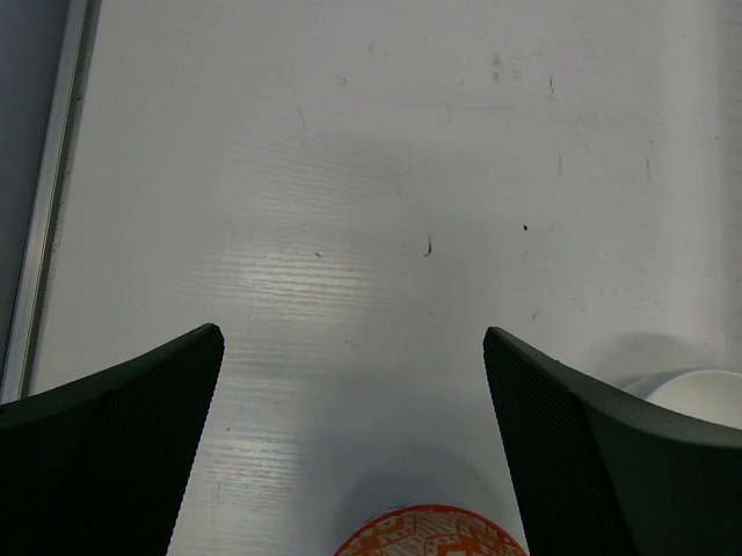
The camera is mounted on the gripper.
[request] In this image, is the plain white round ceramic bowl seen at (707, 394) less than 100mm from the tips of the fingers?
[reply] no
